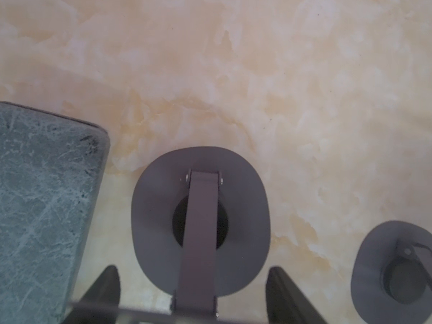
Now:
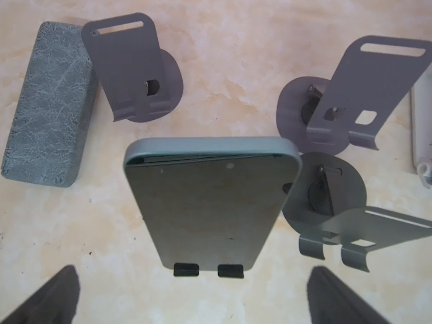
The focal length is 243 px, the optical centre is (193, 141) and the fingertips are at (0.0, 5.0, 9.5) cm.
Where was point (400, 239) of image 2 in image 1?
out of view
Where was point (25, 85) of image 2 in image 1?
out of view
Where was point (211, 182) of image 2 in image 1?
out of view
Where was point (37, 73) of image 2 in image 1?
out of view
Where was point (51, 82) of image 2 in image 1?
[6, 239]
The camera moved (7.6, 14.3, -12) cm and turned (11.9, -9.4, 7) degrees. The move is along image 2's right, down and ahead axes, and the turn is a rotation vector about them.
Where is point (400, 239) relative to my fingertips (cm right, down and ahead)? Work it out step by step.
Match in image 1: out of view, so can't triangulate
Depth by eye ~ 17.2 cm
Right of the camera ~ 14.7 cm
Down from the camera ~ 6.5 cm
Offset = (right, down, depth) - fingertips = (14.7, 6.5, 17.2) - (0.0, 5.0, 9.5) = (14.7, 1.5, 7.7) cm
If I closed now, would that point be between the fingertips? no
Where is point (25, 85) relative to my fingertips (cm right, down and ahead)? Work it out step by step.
Match in image 1: out of view, so can't triangulate
Depth by eye ~ 24.7 cm
Right of the camera ~ -17.1 cm
Down from the camera ~ -5.4 cm
Offset = (right, down, depth) - fingertips = (-17.1, -5.4, 24.7) - (0.0, 5.0, 9.5) = (-17.1, -10.4, 15.2) cm
If I closed now, would that point be between the fingertips? no
